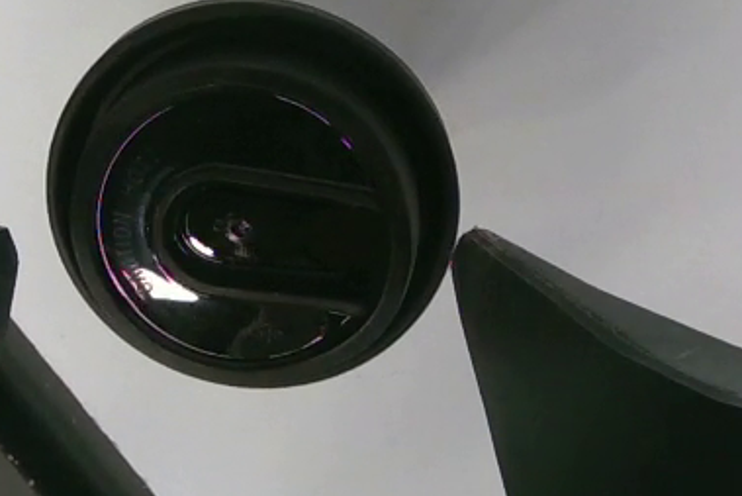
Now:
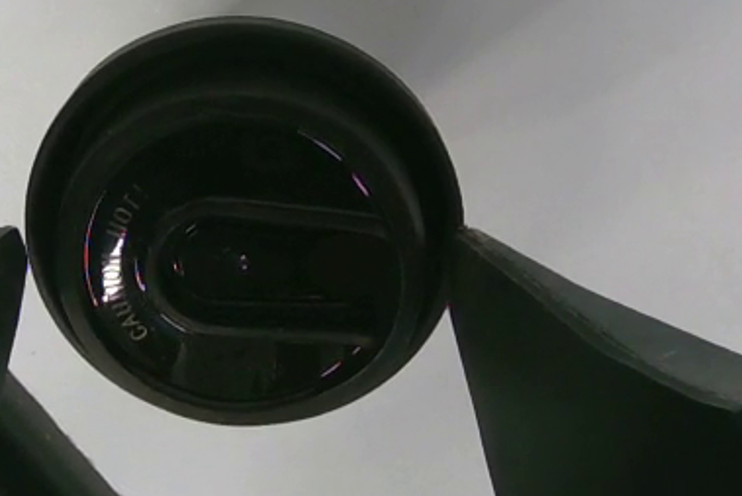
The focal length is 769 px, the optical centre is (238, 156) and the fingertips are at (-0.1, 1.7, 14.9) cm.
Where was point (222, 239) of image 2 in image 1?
[226, 204]
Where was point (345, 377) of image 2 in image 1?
[335, 344]
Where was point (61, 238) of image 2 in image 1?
[76, 198]
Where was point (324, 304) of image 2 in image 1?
[319, 273]
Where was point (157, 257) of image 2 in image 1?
[164, 218]
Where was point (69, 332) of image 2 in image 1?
[83, 288]
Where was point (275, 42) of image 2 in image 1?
[285, 20]
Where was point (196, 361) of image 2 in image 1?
[198, 320]
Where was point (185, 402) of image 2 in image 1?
[187, 359]
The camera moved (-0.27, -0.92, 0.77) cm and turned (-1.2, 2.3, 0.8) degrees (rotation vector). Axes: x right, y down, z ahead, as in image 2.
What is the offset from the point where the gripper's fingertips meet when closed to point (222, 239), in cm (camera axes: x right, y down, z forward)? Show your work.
Match in image 1: (226, 204)
Lens distortion: small
Without the rotation = (226, 204) rotated by (1.2, -2.3, -0.8) degrees = (196, 188)
Disparity in y = 188 - 239 = -51 px
Pixels from centre = 188 - 156 = 32 px
Depth = (focal length * move down - pixels from centre * move ahead) / disparity = (769 * (-0.92) - 32 * 0.77) / (-51) = (-707.48 - 24.64) / (-51) = -732.12 / (-51) = 14.4 cm
Right of the camera = (x - centre x) * depth / focal length = (222 - 238) * 14.4 / 769 = -0.3 cm
Down from the camera = (y - centre y) * depth / focal length = (239 - 156) * 14.4 / 769 = 1.6 cm
Offset = (right, down, depth) - fingertips = (-0.3, 1.6, 14.4) - (-0.1, 1.7, 14.9) = (-0.2, -0.1, -0.5) cm
Between the fingers? yes
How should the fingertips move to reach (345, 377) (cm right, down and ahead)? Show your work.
Match in image 1: (335, 344)
Lens distortion: small
Without the rotation = (335, 344) rotated by (1.2, -2.3, -0.8) degrees = (306, 325)
Disparity in y = 325 - 377 = -52 px
Pixels from centre = 325 - 156 = 169 px
Depth = (focal length * move down - pixels from centre * move ahead) / disparity = (769 * (-0.92) - 169 * 0.77) / (-52) = (-707.48 - 130.13) / (-52) = -837.61 / (-52) = 16.1 cm
Right of the camera = (x - centre x) * depth / focal length = (345 - 238) * 16.1 / 769 = 2.2 cm
Down from the camera = (y - centre y) * depth / focal length = (377 - 156) * 16.1 / 769 = 4.6 cm
Offset = (right, down, depth) - fingertips = (2.2, 4.6, 16.1) - (-0.1, 1.7, 14.9) = (2.3, 2.9, 1.2) cm
Between the fingers? no
